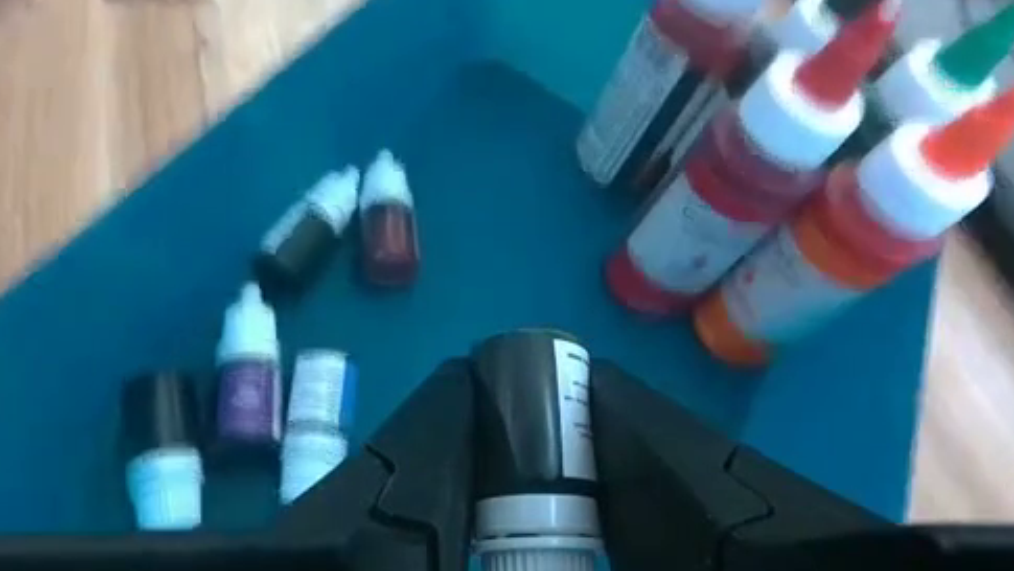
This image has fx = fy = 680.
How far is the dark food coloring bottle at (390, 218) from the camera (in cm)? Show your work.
Actual size ≈ 1.8 cm
Opposite edges: (360, 220), (414, 217)
Size in the image = √((414 - 360)² + (220 - 217)²) = 54 px
Depth = focal length · actual size / size in the image = 680 · 1.8 / 54 = 22.7 cm
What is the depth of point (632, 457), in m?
0.080
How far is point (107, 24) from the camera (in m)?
0.260
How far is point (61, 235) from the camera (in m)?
0.210
